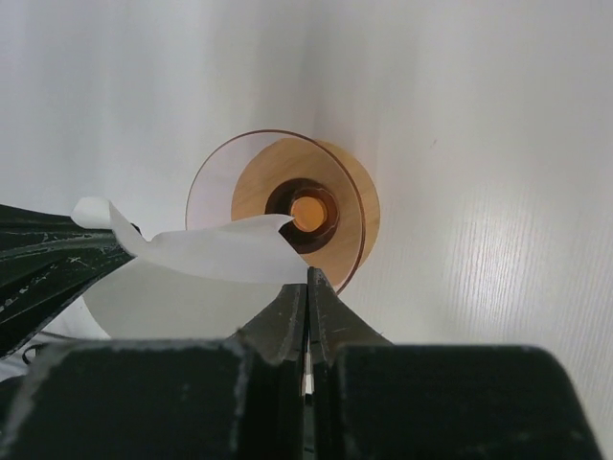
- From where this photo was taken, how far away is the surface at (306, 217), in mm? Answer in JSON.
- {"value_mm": 314}
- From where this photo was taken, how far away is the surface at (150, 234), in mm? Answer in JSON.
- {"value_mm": 493}
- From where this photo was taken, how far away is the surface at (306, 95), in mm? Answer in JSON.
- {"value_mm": 419}
